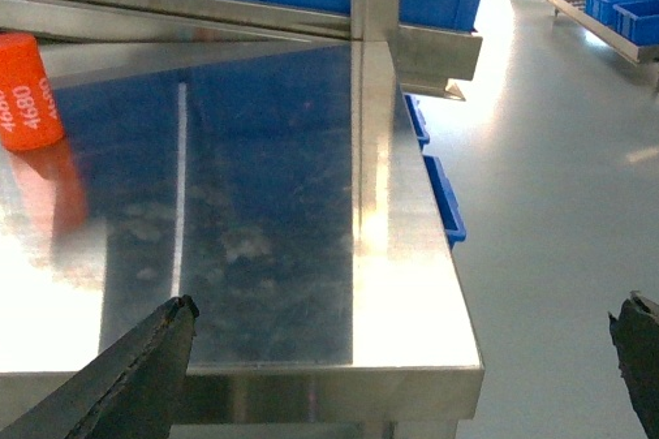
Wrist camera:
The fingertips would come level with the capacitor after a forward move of 30.7 centimeters.
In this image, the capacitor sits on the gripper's left.
